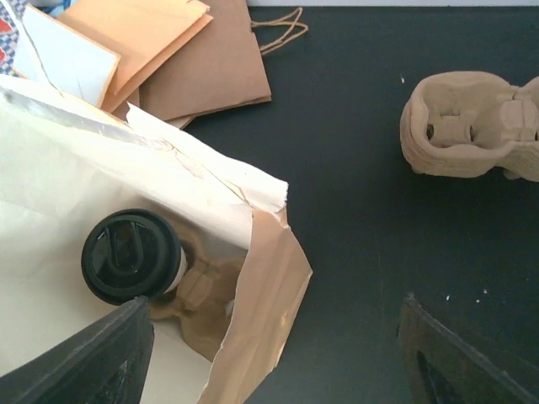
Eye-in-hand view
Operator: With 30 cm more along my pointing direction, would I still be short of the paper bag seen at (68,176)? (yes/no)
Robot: no
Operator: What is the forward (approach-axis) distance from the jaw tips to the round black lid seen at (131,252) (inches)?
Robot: Around 6.6 in forward.
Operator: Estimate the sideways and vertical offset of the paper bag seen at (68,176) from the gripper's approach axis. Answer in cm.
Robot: In gripper coordinates, pointing the fingers straight at the paper bag seen at (68,176) calls for a shift of 16.9 cm left and 2.6 cm down.
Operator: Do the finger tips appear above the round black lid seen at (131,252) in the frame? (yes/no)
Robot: No.
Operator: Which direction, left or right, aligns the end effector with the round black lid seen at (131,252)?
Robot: My answer: left.
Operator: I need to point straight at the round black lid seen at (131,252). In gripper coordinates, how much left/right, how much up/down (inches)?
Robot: The gripper should go 4.9 in left and 3.7 in down.
